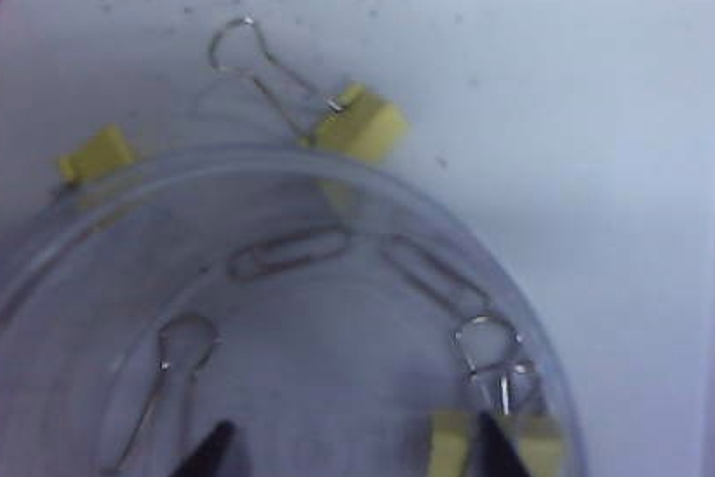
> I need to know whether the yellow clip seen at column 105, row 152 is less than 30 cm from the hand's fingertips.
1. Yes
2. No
1.
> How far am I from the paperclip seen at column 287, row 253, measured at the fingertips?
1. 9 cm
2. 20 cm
1.
